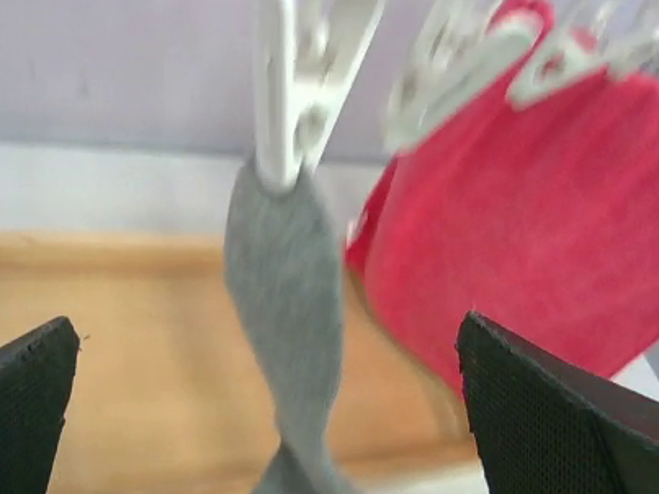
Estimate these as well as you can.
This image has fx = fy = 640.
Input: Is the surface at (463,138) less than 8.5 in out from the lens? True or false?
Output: False
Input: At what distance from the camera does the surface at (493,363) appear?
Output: The depth is 134 mm.
